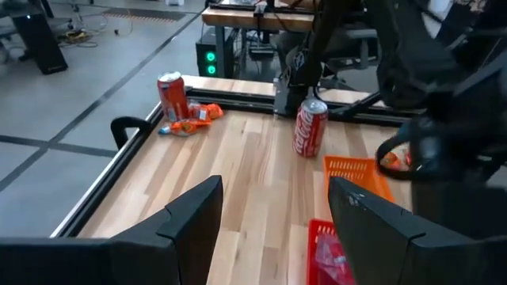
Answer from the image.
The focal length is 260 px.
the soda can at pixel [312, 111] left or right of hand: Right
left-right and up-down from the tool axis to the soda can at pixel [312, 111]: Right by 10.7 centimeters and down by 6.1 centimeters
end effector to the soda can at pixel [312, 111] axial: 42.9 centimeters
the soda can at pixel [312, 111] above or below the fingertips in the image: Above
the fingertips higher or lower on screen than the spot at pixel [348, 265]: Higher
